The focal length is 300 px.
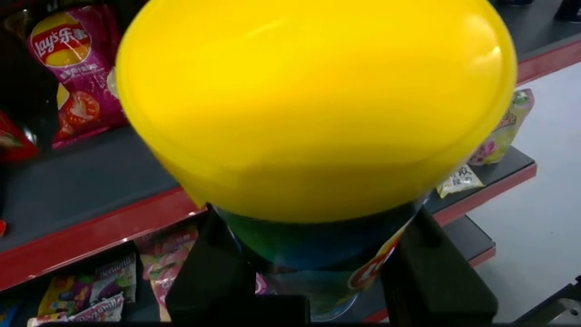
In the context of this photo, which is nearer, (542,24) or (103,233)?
(103,233)

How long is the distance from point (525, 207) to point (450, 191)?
851 millimetres

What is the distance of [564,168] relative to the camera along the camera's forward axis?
4.792 feet

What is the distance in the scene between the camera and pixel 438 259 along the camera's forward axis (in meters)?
0.072

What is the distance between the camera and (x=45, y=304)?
684 mm

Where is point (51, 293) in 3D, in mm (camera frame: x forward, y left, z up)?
(698, 575, -297)

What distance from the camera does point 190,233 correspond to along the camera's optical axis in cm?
75.4

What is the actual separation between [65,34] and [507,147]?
103.2cm

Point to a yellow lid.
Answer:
(309, 101)

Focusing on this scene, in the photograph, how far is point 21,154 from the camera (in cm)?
41.9

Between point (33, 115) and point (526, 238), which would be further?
point (526, 238)

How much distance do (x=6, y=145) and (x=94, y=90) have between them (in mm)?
150

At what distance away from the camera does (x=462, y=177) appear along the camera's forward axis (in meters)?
0.804

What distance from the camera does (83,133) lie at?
16.88 inches

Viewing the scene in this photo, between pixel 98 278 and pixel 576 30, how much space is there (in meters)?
1.099

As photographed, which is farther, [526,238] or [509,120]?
[526,238]

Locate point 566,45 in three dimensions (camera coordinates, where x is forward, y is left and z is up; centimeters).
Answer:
(47.7, -45.3, 20.4)

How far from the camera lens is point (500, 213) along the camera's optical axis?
1.314m
